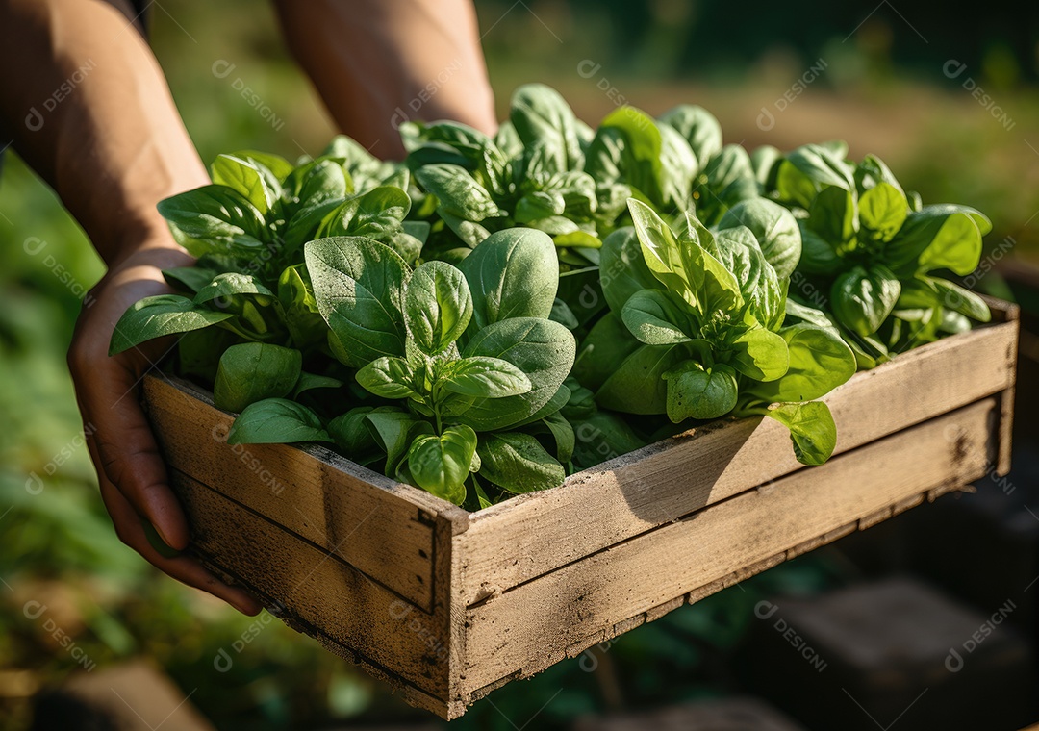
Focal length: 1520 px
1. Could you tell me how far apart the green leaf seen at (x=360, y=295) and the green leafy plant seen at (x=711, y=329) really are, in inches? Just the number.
7
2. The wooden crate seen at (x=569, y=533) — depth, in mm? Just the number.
757
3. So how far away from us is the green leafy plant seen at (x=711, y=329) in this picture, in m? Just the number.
0.82
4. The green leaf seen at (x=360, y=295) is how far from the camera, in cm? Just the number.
78
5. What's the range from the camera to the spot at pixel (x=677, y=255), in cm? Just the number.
81
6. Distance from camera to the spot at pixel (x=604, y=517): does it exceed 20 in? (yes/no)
yes
